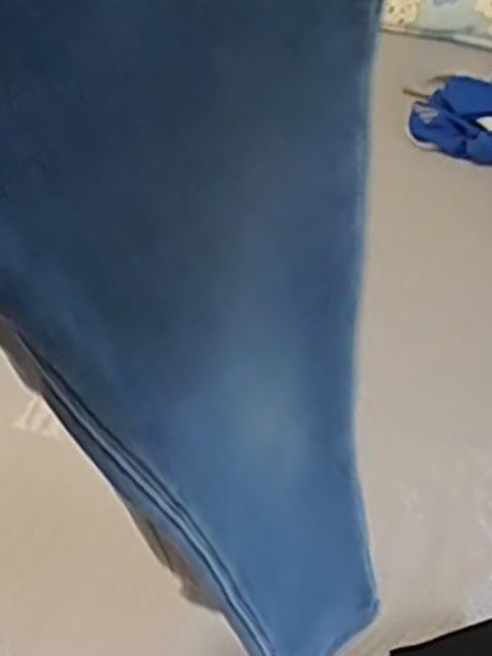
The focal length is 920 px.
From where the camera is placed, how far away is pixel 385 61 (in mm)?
1533

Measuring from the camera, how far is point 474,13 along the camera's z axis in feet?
5.27

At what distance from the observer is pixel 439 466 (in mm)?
1075

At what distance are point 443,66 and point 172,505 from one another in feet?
4.08

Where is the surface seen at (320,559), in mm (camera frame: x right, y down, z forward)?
(61, 187, 736)

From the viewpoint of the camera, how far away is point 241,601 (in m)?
0.65

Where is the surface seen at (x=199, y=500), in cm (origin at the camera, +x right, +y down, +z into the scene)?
(-2.6, 9.8, 52.3)

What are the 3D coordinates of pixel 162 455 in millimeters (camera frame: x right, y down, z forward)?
(-40, 63, 458)

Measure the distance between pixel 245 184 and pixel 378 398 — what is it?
0.73m

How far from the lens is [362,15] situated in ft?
1.22

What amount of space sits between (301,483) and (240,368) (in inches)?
7.33

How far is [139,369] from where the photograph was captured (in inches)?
16.36

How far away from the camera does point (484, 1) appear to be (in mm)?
1602

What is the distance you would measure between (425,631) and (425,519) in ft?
0.41

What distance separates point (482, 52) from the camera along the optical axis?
1.56m

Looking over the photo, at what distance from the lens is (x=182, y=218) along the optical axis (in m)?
0.39

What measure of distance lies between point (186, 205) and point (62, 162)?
2.41 inches
